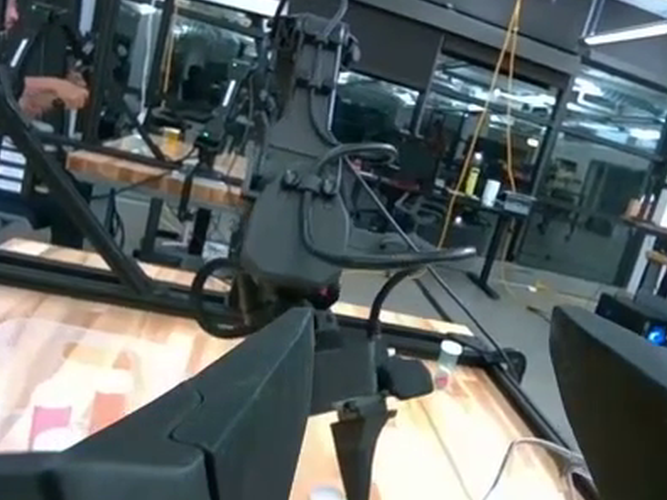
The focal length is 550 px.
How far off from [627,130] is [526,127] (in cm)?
101.5

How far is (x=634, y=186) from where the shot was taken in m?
5.00

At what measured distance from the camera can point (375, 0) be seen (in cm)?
448.0

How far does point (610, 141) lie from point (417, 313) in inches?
110.85

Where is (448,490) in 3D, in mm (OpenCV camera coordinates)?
(107, 222, 500)

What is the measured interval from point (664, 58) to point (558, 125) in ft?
3.86

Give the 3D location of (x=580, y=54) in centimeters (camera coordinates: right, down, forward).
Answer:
(221.6, -175.3, 469.7)

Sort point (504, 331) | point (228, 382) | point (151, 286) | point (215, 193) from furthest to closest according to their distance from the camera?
point (504, 331)
point (215, 193)
point (151, 286)
point (228, 382)

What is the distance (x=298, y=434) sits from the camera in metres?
0.09

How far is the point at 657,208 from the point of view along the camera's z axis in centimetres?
469.3

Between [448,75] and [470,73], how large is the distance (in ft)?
0.65

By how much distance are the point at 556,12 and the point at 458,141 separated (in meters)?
1.41

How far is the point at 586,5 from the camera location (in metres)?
4.60

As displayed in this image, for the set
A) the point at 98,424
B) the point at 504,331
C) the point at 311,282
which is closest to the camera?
the point at 311,282

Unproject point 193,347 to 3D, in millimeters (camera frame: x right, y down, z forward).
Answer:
(-161, 113, 664)

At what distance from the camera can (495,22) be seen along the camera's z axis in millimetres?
4583

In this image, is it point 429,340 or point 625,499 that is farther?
point 429,340

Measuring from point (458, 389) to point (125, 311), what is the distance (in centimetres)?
43.3

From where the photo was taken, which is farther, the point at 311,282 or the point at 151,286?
the point at 151,286

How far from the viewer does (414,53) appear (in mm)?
4595

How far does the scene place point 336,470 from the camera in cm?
49.4

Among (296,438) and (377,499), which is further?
(377,499)

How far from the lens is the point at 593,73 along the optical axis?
15.549ft
